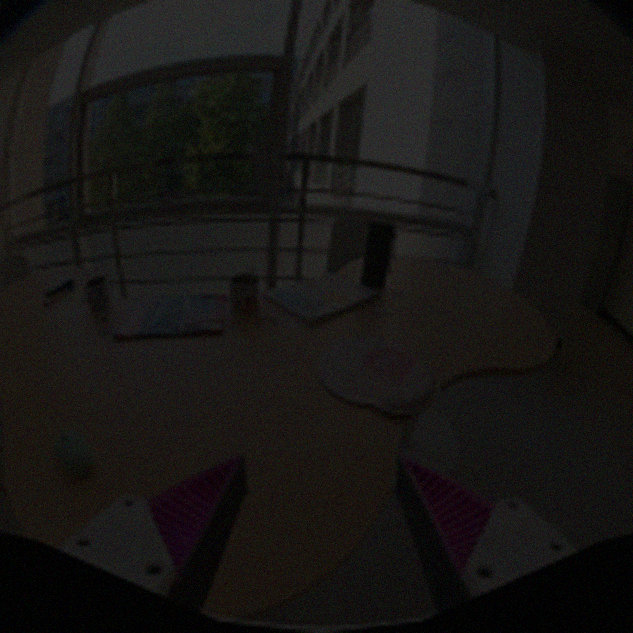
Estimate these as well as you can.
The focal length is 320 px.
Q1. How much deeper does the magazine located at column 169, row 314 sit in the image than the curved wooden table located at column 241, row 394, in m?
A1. 0.21 m

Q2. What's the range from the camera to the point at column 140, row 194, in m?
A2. 1.79 m

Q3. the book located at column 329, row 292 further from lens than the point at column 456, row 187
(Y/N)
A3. N

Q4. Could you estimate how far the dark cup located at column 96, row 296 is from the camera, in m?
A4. 0.72 m

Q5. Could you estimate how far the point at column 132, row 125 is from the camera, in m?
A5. 1.56 m

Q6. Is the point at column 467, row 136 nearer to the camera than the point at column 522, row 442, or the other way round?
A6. The point at column 522, row 442

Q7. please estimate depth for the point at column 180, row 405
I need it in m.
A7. 0.49 m

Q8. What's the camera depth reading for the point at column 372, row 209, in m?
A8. 2.12 m

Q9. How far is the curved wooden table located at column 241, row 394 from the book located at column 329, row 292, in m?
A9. 0.45 m

